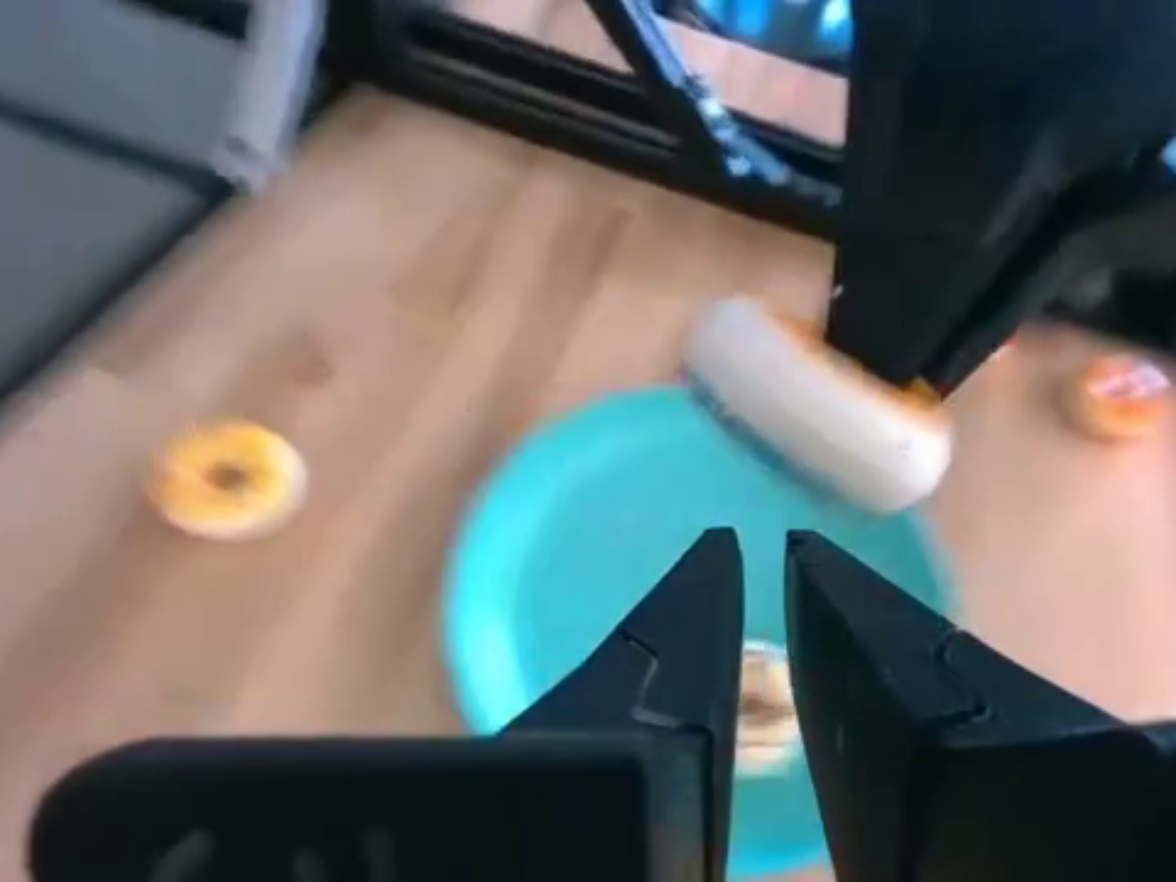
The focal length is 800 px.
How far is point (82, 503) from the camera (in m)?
0.302
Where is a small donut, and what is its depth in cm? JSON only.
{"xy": [229, 481], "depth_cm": 30.4}
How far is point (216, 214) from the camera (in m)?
0.399
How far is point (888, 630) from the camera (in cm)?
7.5
